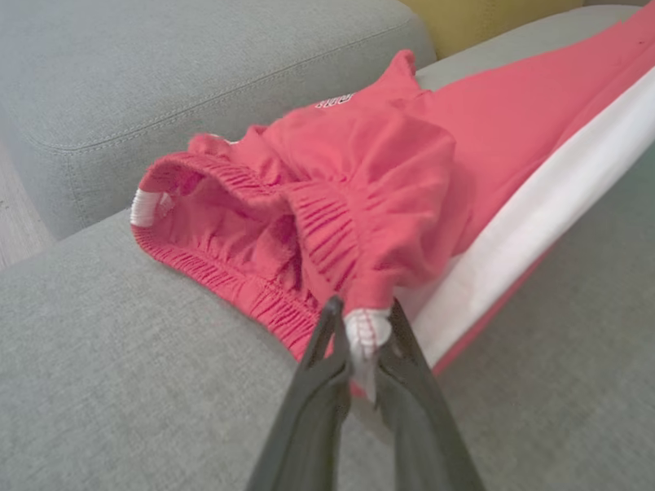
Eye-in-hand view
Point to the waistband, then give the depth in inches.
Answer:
x=223, y=279, 7.4 inches
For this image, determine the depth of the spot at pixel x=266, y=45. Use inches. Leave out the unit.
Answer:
19.3
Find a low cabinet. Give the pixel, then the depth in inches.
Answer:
no low cabinet in view
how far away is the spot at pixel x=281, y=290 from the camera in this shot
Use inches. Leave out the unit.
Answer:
6.8
